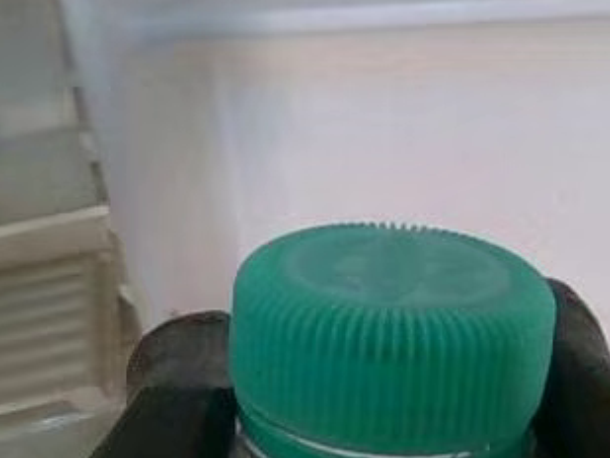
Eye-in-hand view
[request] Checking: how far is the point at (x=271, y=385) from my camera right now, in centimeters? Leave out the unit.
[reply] 6.5
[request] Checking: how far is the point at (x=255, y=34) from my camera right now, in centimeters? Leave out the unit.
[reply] 32.5
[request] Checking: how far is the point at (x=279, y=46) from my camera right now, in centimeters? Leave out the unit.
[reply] 33.1
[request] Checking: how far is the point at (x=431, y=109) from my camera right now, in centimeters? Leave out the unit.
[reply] 33.1
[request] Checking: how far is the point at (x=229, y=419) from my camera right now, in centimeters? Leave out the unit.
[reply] 6.9
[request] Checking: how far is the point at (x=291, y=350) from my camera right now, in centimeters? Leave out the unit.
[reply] 6.4
